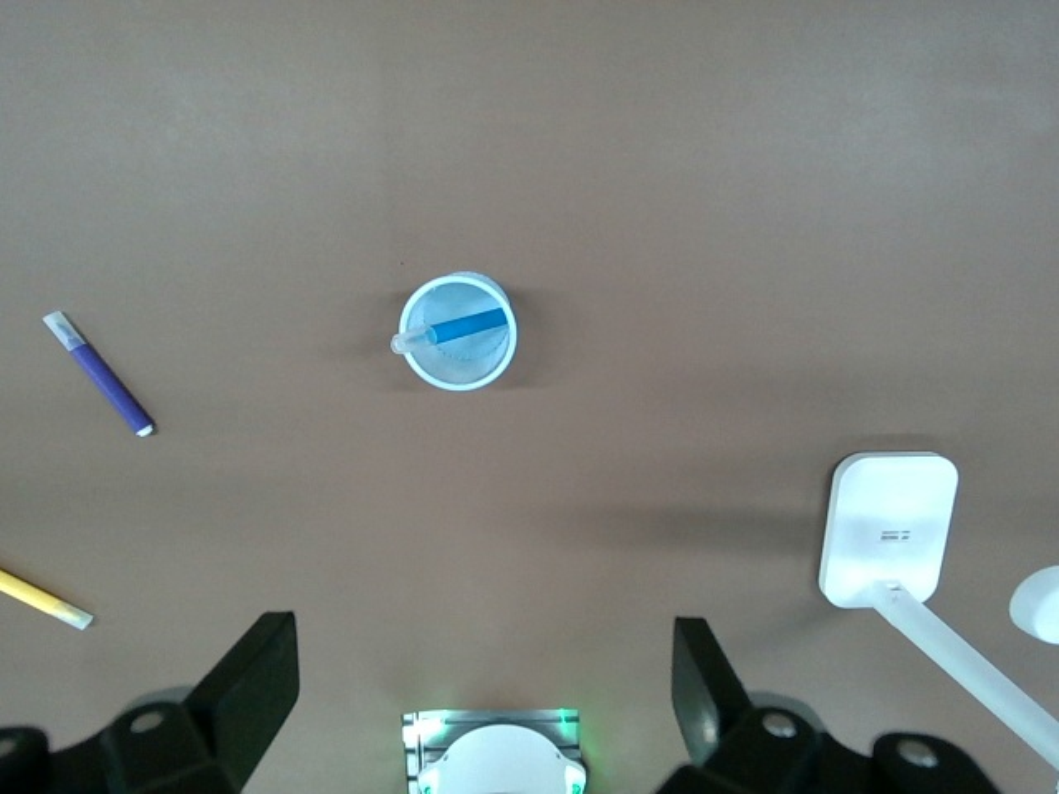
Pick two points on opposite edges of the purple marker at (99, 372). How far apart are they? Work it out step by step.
Physical size ≈ 13.6 cm
Endpoints: (51, 313), (150, 434)
Apparent size = √((150 - 51)² + (434 - 313)²) = 156 px
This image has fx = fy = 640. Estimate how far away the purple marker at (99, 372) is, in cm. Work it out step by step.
Depth = focal length × physical size / apparent size = 640 × 13.6 / 156 = 55.8 cm
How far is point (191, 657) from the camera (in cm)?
68.3
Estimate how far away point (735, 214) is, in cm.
57.0
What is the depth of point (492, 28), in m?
0.524
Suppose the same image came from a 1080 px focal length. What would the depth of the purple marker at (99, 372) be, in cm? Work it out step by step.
Depth = focal length × physical size / apparent size = 1080 × 13.6 / 156 = 94.2 cm
